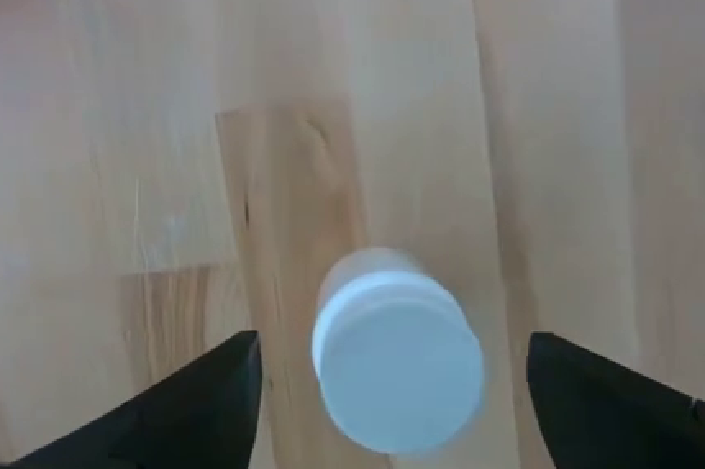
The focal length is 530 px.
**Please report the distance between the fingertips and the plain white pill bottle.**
Approximately 0.2 in.

